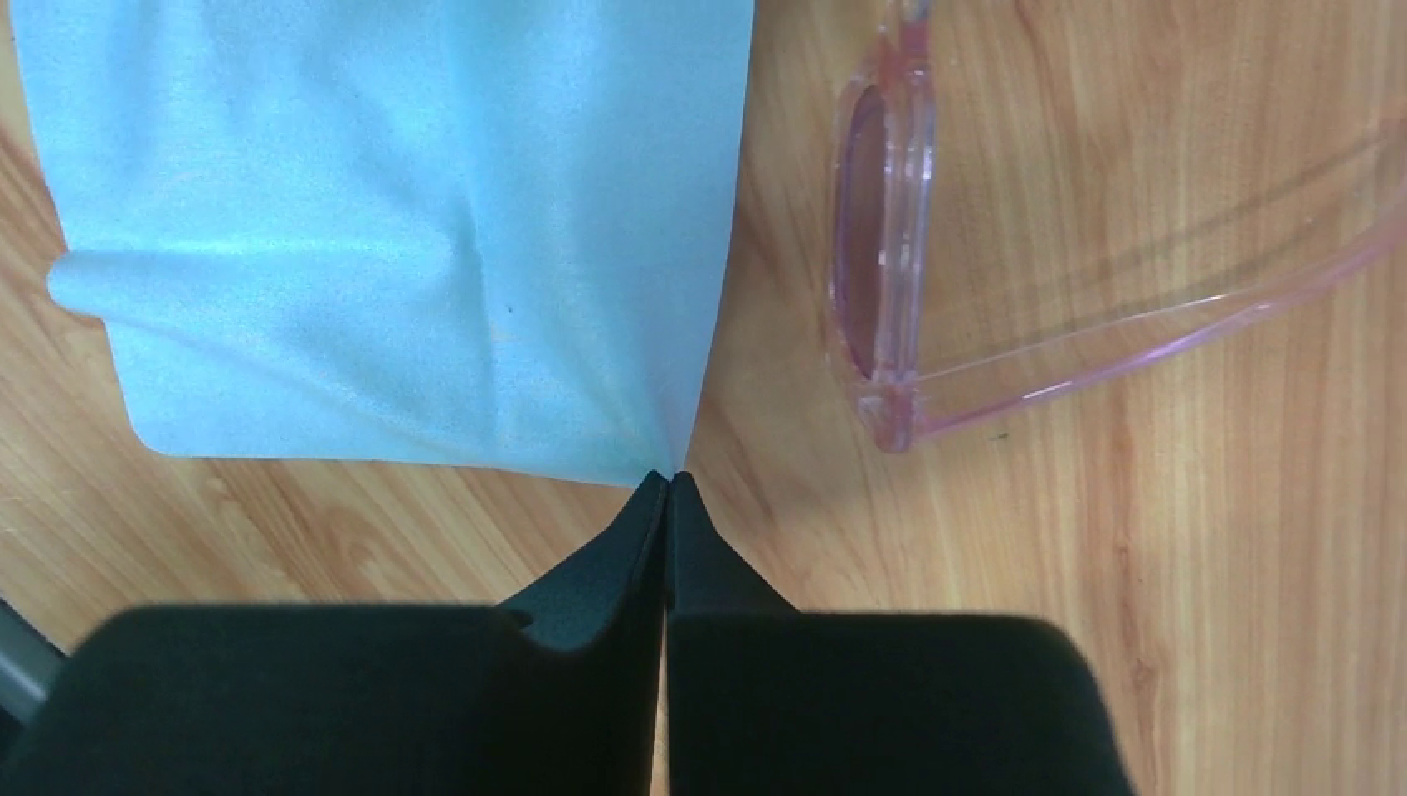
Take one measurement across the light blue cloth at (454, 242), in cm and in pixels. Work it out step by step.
Actual span ~ 12.1 cm
Edge pixels: (68, 242), (727, 242)
Span in pixels = 727 - 68 = 659 px
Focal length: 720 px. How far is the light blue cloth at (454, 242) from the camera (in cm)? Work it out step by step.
Depth = focal length * actual span / span in pixels = 720 * 12.1 / 659 = 13.2 cm
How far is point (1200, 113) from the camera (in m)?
0.149
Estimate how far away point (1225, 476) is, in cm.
19.2
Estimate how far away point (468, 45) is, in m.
0.123
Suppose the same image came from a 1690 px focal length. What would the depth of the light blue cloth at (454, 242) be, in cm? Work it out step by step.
Depth = focal length * actual span / span in pixels = 1690 * 12.1 / 659 = 31.0 cm
